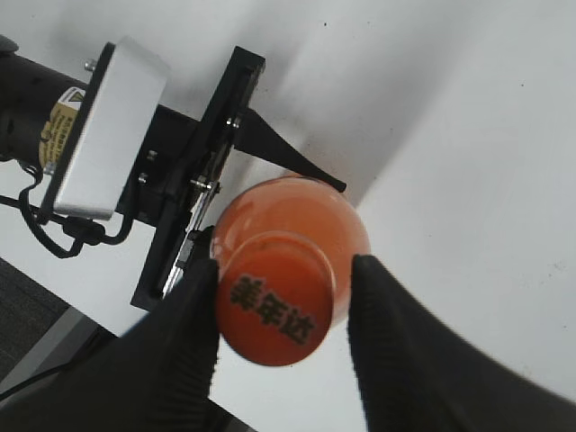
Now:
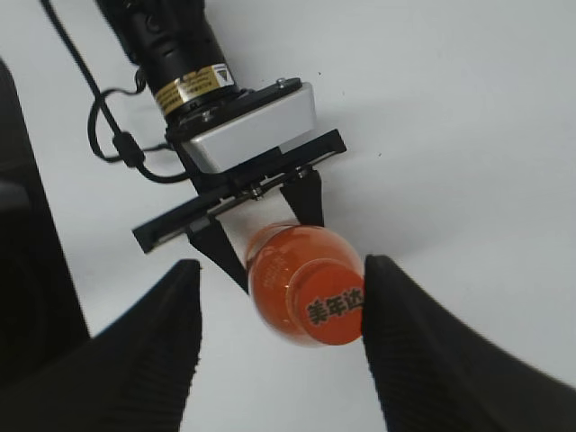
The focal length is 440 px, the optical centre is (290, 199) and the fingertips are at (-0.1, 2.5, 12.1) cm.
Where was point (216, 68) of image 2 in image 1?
[65, 99]
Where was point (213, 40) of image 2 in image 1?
[45, 73]
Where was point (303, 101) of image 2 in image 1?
[125, 62]
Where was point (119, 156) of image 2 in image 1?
[76, 240]
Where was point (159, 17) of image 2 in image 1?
out of view
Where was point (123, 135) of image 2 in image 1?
[69, 220]
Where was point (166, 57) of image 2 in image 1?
[14, 131]
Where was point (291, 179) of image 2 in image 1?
[232, 136]
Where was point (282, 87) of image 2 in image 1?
[95, 71]
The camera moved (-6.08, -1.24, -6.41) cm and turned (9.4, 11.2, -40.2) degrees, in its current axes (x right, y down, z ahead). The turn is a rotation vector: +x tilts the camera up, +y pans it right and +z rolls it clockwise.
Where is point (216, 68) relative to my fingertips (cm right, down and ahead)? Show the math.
Match in image 1: (65, 99)
Lens distortion: small
With the camera's turn undone = (65, 99) rotated by (-9.4, -11.2, 40.2) degrees = (72, 5)
Disparity in x = 72 - 216 = -144 px
Pixels from centre = 72 - 290 = -218 px
Depth = (focal length · move right - pixels from centre · move ahead) / disparity = (440 · (-6.08) - (-218) · (-6.41)) / (-144) = (-2675.2 - 1397.38) / (-144) = -4072.58 / (-144) = 28.3 cm
Right of the camera = (x - centre x) · depth / focal length = (216 - 290) · 28.3 / 440 = -4.8 cm
Down from the camera = (y - centre y) · depth / focal length = (68 - 199) · 28.3 / 440 = -8.4 cm
From the fingertips = (right, down, depth) - fingertips = (-4.8, -8.4, 28.3) - (-0.1, 2.5, 12.1) = (-4.7, -10.9, 16.2) cm
Would closing now pinch that exact spot? no
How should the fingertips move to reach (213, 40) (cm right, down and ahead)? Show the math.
Match in image 1: (45, 73)
Lens distortion: small
With the camera's turn undone = (45, 73) rotated by (-9.4, -11.2, 40.2) degrees = (75, -28)
Disparity in x = 75 - 213 = -138 px
Pixels from centre = 75 - 290 = -215 px
Depth = (focal length · move right - pixels from centre · move ahead) / disparity = (440 · (-6.08) - (-215) · (-6.41)) / (-138) = (-2675.2 - 1378.15) / (-138) = -4053.35 / (-138) = 29.4 cm
Right of the camera = (x - centre x) · depth / focal length = (213 - 290) · 29.4 / 440 = -5.1 cm
Down from the camera = (y - centre y) · depth / focal length = (40 - 199) · 29.4 / 440 = -10.6 cm
From the fingertips = (right, down, depth) - fingertips = (-5.1, -10.6, 29.4) - (-0.1, 2.5, 12.1) = (-5.0, -13.1, 17.3) cm
Would closing now pinch that exact spot? no
